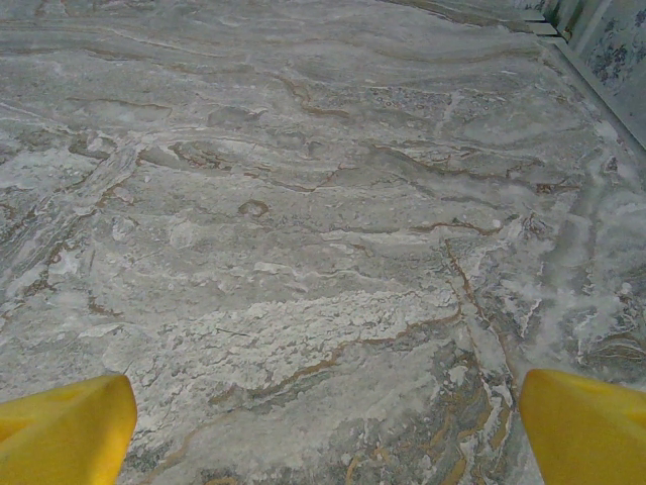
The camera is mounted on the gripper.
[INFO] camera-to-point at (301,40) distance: 306 mm
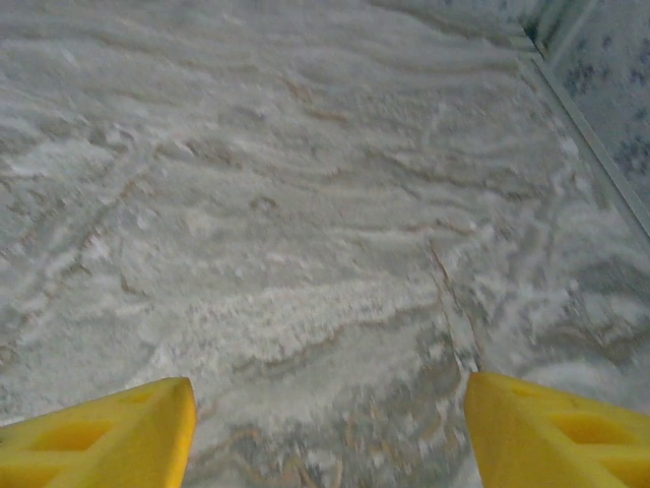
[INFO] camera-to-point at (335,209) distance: 232 mm
